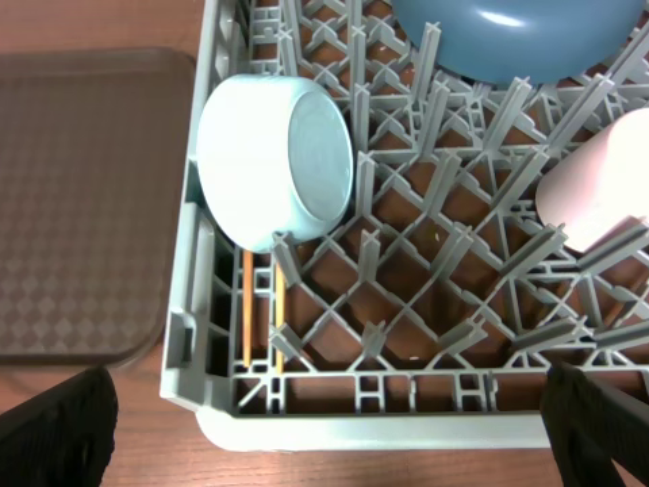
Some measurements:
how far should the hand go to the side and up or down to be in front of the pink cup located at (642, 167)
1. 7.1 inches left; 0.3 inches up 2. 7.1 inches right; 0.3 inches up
2
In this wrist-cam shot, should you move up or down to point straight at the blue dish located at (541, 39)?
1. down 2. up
2
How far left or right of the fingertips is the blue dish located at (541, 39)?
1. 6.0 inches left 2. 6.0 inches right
2
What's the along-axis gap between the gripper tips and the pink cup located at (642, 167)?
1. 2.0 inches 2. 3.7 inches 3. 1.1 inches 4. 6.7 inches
4
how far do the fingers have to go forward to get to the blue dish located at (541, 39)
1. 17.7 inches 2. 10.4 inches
2
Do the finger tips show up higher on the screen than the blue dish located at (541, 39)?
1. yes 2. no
2
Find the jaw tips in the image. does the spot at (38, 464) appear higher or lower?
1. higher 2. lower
2
